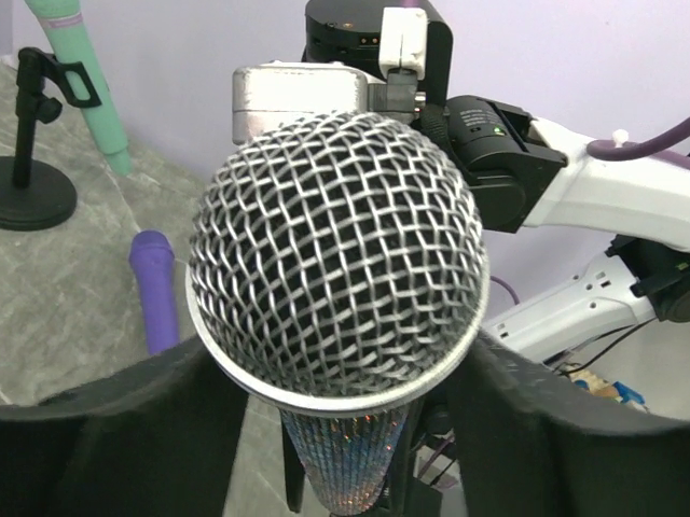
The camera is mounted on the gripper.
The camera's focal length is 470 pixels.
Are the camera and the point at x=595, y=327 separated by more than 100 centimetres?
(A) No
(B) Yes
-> A
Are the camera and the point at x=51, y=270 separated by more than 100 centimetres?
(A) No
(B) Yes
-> A
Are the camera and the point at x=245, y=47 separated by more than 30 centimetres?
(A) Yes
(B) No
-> A
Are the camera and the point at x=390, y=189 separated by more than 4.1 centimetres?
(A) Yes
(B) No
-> A
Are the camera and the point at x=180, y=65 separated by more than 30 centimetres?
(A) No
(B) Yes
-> B
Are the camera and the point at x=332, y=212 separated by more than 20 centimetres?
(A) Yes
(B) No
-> B
